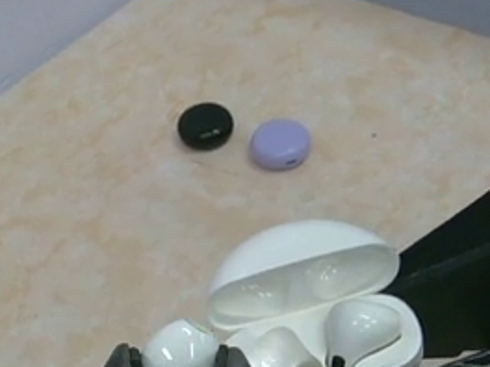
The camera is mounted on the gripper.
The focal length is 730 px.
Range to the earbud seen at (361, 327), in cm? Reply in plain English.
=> It's 16.3 cm away.
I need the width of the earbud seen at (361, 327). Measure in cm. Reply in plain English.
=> About 1.6 cm.
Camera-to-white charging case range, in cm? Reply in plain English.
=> It's roughly 16.7 cm from the lens.
